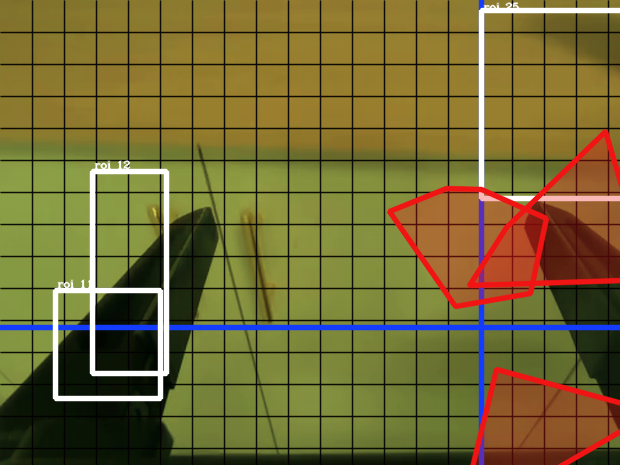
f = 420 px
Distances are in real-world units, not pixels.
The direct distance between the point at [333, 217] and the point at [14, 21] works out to 537 millimetres.
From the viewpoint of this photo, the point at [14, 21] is 586 millimetres away.
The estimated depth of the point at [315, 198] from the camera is 361 millimetres.
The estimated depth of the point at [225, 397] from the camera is 673 millimetres.
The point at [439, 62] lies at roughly 408 millimetres from the camera.
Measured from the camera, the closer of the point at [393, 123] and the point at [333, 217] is the point at [393, 123].
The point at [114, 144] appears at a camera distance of 332 millimetres.
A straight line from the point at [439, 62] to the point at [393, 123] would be 146 millimetres long.
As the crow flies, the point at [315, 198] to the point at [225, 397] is 449 millimetres.
